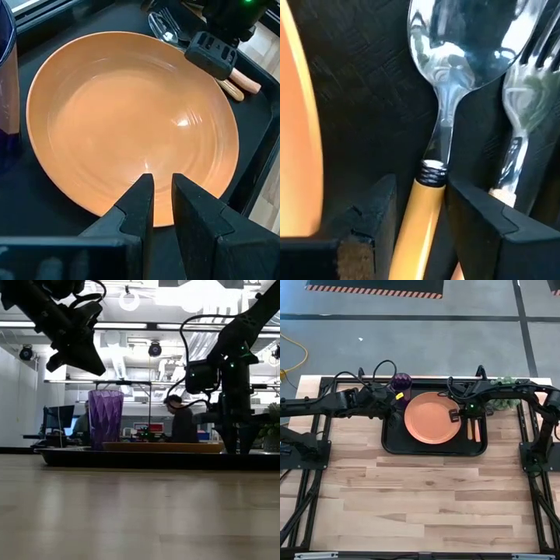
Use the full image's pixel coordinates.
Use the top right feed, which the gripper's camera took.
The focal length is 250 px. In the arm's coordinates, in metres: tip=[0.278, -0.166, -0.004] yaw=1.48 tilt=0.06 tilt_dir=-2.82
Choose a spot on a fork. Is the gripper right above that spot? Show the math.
Fork: pixel (531, 92)
Going straight down, the gripper lands at: (423, 184)
Gap right in the picture ≈ 0.041 m
Gap up in the picture ≈ 0.040 m
Picture right, in the arm's axes = (cos(yaw), sin(yaw)) = (cos(1.48), sin(1.48)) = (0.091, 0.996)
Picture up, in the arm's axes = (-sin(yaw), cos(yaw)) = (-0.996, 0.091)
Move = gap right × picture right + gap up × picture up = 0.041 × (0.091, 0.996) + 0.040 × (-0.996, 0.091) = (-0.036, 0.044) m
Goal = tip + move = (0.278, -0.166) + (-0.036, 0.044) = (0.242, -0.122) m
Distance to move = √((-0.036)² + 0.044²) = 0.057 m
Lined up (within 0.02 m)? 0.057 ≥ 0.02, so no
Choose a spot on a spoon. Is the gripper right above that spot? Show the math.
Spoon: pixel (437, 92)
Going straight down, the gripper lands at: (423, 184)
Gap right in the picture ≈ 0.003 m
Gap up in the picture ≈ 0.039 m
Picture right, in the arm's axes = (cos(yaw), sin(yaw)) = (cos(1.48), sin(1.48)) = (0.091, 0.996)
Picture up, in the arm's axes = (-sin(yaw), cos(yaw)) = (-0.996, 0.091)
Move = gap right × picture right + gap up × picture up = 0.003 × (0.091, 0.996) + 0.039 × (-0.996, 0.091) = (-0.039, 0.007) m
Goal = tip + move = (0.278, -0.166) + (-0.039, 0.007) = (0.239, -0.159) m
Distance to move = √((-0.039)² + 0.007²) = 0.040 m
Lined up (within 0.02 m)? 0.040 ≥ 0.02, so no
